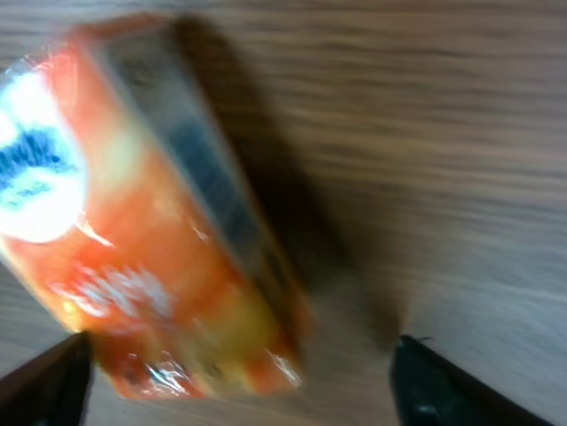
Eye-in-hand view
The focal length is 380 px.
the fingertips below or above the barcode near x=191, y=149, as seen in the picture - below
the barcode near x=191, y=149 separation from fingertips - 5 cm
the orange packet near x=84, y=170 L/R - left
